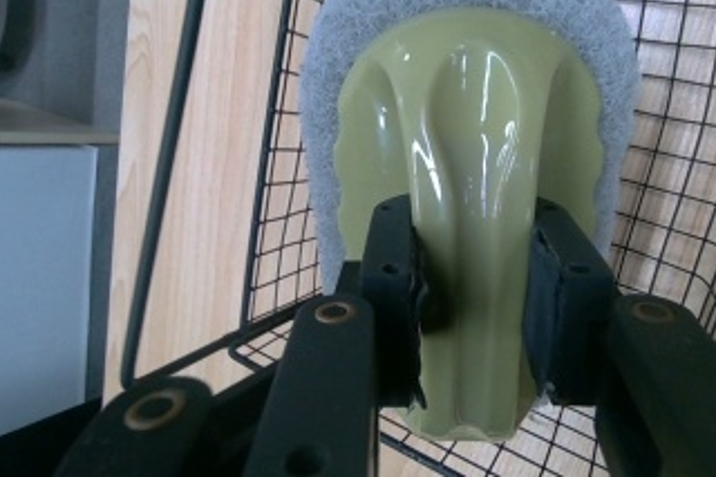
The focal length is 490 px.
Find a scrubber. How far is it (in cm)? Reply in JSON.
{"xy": [470, 79], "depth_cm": 8.7}
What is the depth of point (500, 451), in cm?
22.6
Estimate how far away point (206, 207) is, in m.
0.297
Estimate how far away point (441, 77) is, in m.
0.087
